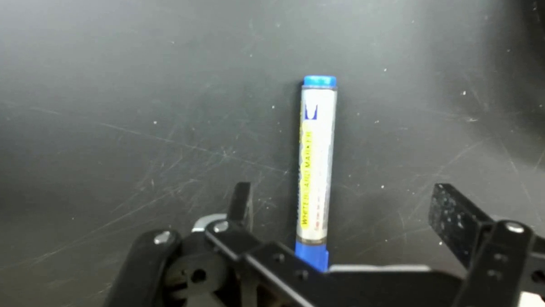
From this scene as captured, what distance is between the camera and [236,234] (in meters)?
0.112

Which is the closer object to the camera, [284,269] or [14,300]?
[284,269]

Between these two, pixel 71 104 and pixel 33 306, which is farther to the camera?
pixel 33 306

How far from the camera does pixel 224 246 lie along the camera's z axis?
0.105m

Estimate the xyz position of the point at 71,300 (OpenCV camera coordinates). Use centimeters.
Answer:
(-11.9, 8.8, 20.1)

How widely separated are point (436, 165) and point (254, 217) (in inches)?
4.50

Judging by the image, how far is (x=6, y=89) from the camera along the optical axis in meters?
0.176

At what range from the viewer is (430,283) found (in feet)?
0.294

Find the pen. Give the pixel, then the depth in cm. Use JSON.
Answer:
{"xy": [317, 164], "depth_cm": 17.8}

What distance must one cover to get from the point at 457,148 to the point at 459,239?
0.082 metres

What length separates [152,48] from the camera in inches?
6.93

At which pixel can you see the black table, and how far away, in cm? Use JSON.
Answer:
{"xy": [125, 83], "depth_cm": 17.8}

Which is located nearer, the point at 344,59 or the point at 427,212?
the point at 344,59

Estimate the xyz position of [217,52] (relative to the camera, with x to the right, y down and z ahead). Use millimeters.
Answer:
(-29, -53, 178)

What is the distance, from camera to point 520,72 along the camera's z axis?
0.627 ft

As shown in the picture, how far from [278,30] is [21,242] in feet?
0.611

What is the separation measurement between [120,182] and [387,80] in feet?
0.526

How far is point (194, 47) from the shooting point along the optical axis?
177mm

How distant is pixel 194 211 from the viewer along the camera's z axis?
0.194 metres
